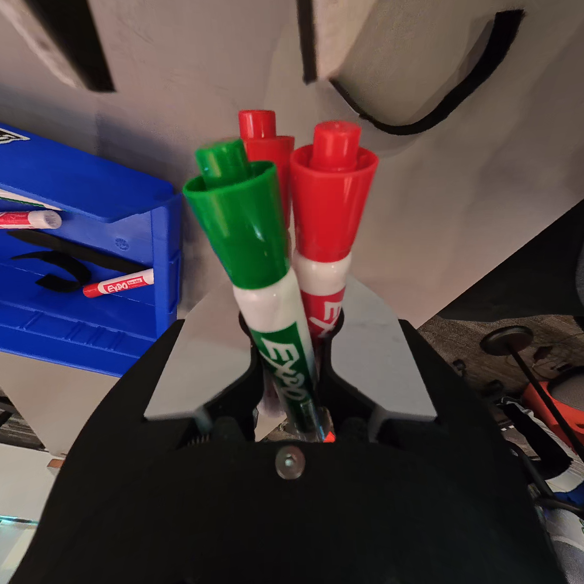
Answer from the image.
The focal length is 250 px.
Input: Okay, the spot at (464, 286) versus the black strap near (411, 126): which one's closer to the camera?
Output: The black strap near (411, 126) sits closer.
Input: Work out how much farther the spot at (443, 111) lies from the camera than the spot at (389, 524) does. Measure in millimetres.
Output: by 137 mm
Input: what depth is the spot at (296, 397) at
Measure in millimetres.
Output: 87 mm or so.
Input: I want to know how far the spot at (512, 370) is from the camera. Measure in millimetres.
Output: About 1579 mm.
Input: Please tell me the depth of the spot at (170, 330) as seen from the camera. Measure in millimetres.
Output: Close to 87 mm.
Input: Can you estimate how far the black strap near (411, 126) is from the spot at (512, 370)? Measure in millimetres.
Output: Straight line: 2025 mm.
